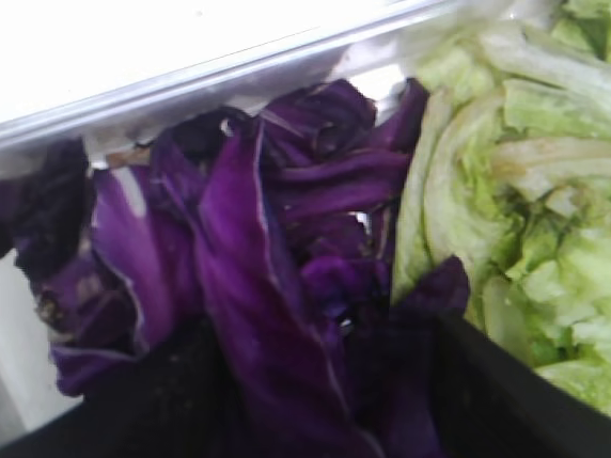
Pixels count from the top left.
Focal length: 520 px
* **wrist-cam TCP alignment to the purple cabbage at 268,288 (centimeters):** 1.2 to the left, 1.8 up
